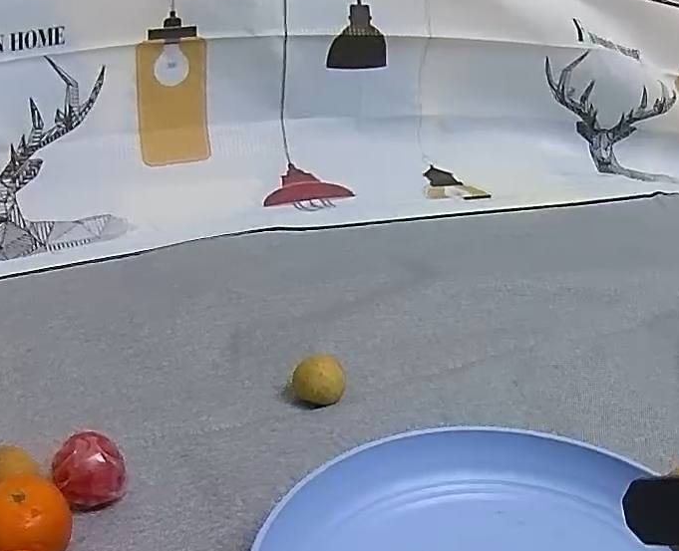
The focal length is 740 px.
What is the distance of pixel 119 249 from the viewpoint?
522mm

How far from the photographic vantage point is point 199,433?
0.343 meters

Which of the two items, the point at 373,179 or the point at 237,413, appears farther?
the point at 373,179

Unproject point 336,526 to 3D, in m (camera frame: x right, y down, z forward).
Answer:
(-0.003, 0.095, 0.273)

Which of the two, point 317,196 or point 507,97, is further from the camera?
point 507,97

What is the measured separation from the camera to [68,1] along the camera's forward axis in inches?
22.21

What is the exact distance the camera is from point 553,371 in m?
0.411

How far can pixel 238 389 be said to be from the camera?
37.7 cm

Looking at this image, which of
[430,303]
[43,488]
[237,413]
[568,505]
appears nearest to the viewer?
[43,488]

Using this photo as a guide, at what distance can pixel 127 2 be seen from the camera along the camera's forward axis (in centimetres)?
58.3

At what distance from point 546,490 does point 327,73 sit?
46.5 cm

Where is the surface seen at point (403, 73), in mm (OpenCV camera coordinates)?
(53, -192, 685)

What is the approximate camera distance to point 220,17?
0.615 meters

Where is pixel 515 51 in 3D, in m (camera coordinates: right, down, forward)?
(0.167, -0.232, 0.717)

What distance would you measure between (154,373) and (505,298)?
23.6 centimetres

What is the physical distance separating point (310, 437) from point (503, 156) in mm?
471

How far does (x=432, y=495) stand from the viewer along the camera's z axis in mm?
296

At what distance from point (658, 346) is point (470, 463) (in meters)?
0.213

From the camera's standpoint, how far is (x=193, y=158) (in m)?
0.627

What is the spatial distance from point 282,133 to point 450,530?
0.454 m

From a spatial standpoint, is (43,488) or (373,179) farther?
(373,179)

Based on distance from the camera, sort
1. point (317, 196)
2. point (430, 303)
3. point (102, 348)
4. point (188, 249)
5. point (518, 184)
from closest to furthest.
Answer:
point (102, 348), point (430, 303), point (188, 249), point (317, 196), point (518, 184)

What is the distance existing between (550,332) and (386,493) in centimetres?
20.6
